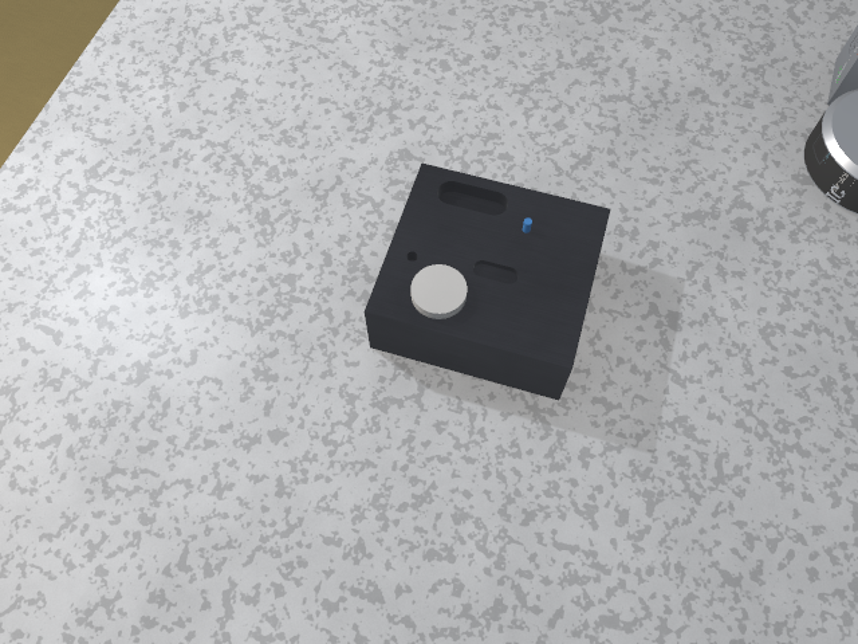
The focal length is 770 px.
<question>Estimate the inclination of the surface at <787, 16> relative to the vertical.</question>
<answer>About 90 degrees.</answer>
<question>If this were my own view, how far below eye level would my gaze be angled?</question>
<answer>About 63 degrees.</answer>
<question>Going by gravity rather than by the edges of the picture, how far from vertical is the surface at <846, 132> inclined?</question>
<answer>About 90 degrees.</answer>
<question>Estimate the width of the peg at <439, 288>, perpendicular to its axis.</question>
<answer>About 30 mm.</answer>
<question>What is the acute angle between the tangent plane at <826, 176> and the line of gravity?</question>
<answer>About 0 degrees.</answer>
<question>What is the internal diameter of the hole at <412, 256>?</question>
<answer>About 6 mm.</answer>
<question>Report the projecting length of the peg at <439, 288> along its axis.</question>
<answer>About 6 mm.</answer>
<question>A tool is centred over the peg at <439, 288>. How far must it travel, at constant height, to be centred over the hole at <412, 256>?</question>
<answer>About 28 mm.</answer>
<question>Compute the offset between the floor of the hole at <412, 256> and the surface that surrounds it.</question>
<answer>About 8 mm.</answer>
